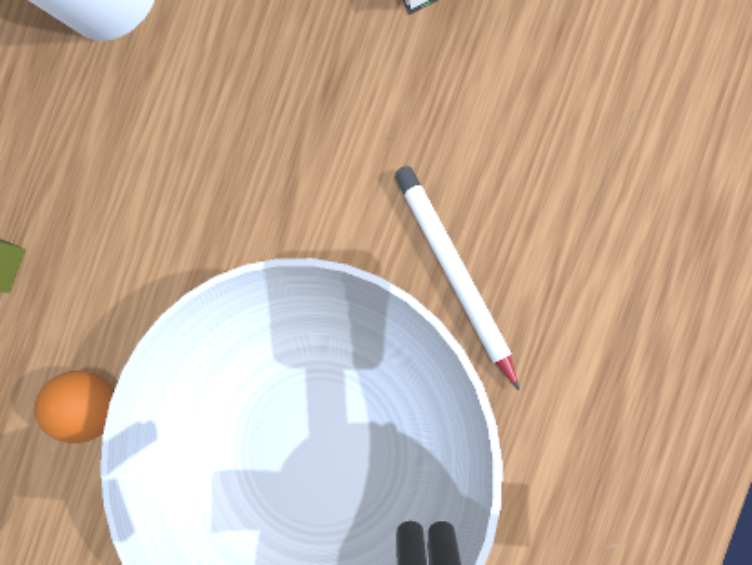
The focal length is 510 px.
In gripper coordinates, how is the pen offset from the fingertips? 2.3 cm to the right; 2.8 cm up; 13.0 cm forward
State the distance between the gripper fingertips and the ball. 19.1 cm
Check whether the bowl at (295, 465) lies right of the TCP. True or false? False
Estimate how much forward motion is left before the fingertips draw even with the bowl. 11.3 cm
